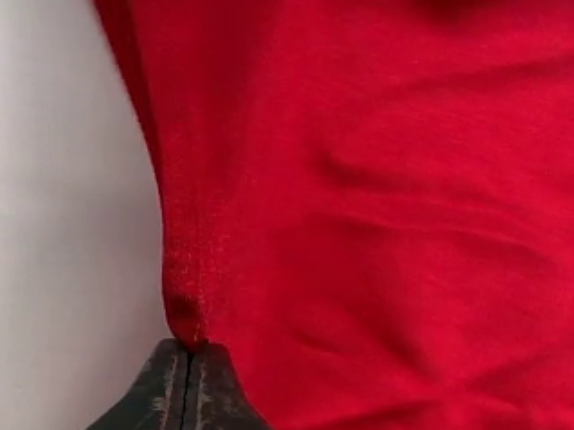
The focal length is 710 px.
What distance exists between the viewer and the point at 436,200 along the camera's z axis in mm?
222

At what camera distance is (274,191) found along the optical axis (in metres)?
0.21

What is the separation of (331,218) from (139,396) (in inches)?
4.66

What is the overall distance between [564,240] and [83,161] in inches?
6.19

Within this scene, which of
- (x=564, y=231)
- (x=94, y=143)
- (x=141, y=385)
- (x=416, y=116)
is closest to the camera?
(x=141, y=385)

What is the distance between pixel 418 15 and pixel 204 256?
3.52 inches

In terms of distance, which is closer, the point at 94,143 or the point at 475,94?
the point at 94,143

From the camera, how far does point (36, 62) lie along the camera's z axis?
179 mm

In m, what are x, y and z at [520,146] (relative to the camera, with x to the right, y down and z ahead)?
(0.071, -0.021, 0.227)

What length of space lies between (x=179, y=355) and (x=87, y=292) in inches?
3.26

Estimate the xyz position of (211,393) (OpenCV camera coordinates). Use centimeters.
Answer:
(-1.2, 2.8, 10.7)

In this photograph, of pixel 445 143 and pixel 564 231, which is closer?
pixel 445 143

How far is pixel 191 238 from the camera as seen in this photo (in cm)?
19.2

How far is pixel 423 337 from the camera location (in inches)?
9.18

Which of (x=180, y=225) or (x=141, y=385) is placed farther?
(x=180, y=225)

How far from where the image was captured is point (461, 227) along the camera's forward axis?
22.7 centimetres

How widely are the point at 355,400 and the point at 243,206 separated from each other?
80mm

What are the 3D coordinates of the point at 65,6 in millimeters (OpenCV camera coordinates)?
(-56, -52, 177)

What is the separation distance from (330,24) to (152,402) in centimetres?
12.9

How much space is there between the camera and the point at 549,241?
240mm

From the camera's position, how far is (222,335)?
207 millimetres

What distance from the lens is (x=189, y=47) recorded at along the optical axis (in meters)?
0.19

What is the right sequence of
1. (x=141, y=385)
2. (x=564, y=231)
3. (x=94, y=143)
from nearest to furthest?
(x=141, y=385) → (x=94, y=143) → (x=564, y=231)
